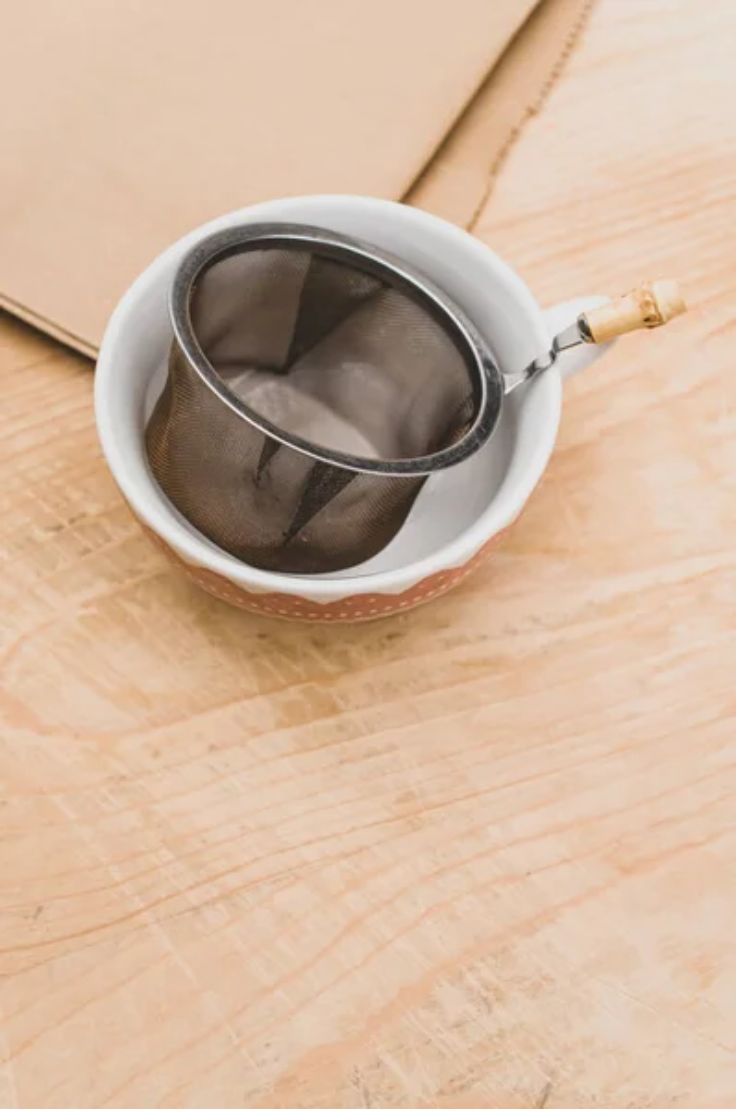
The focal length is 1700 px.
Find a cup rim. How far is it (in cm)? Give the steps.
Location: (302, 583)
Endpoints: (98, 431), (561, 405)
Size in the image = sqrt((561 - 98)**2 + (431 - 405)**2) = 464 px
Real size ~ 8.2 cm
Distance from the camera = focal length * real size / size in the image = 1700 * 8.2 / 464 = 30.0 cm
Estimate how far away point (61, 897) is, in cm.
30.7
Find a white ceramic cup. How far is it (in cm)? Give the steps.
Location: (442, 499)
Endpoints: (106, 455), (598, 352)
Size in the image = sqrt((598 - 106)**2 + (455 - 352)**2) = 503 px
Real size ~ 9.5 cm
Distance from the camera = focal length * real size / size in the image = 1700 * 9.5 / 503 = 32.1 cm
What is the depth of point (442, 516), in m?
0.34
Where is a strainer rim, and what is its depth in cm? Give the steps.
Location: (380, 263)
Endpoints: (184, 259), (494, 426)
Size in the image = sqrt((494 - 184)**2 + (426 - 259)**2) = 352 px
Real size ~ 6.6 cm
Distance from the camera = focal length * real size / size in the image = 1700 * 6.6 / 352 = 31.9 cm
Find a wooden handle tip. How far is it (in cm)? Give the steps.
Location: (635, 311)
Endpoints: (587, 329), (681, 292)
Size in the image = sqrt((681 - 587)**2 + (329 - 292)**2) = 101 px
Real size ~ 1.8 cm
Distance from the camera = focal length * real size / size in the image = 1700 * 1.8 / 101 = 30.3 cm
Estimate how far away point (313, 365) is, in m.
0.36
